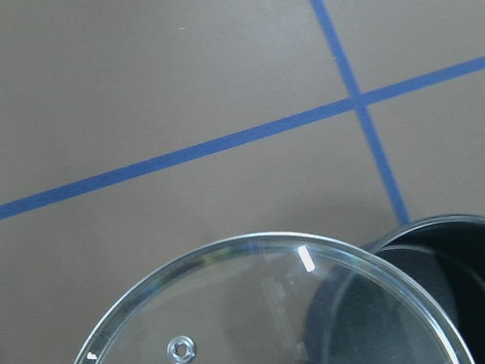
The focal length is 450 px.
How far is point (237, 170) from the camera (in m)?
0.344
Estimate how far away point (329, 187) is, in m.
0.349
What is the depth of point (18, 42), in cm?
33.6
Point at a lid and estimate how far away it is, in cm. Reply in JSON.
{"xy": [275, 318], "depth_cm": 22.0}
